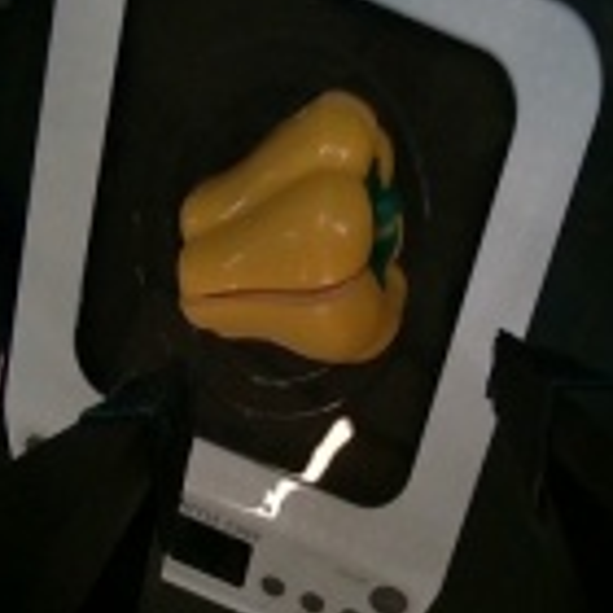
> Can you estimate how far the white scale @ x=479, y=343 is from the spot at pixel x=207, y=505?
4.8 inches
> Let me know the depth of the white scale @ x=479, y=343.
9.8 inches
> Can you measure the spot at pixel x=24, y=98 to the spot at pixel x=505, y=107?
7.0 inches
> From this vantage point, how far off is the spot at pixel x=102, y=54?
9.8 inches
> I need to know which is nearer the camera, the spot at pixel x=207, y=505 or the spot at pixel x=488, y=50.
the spot at pixel x=488, y=50
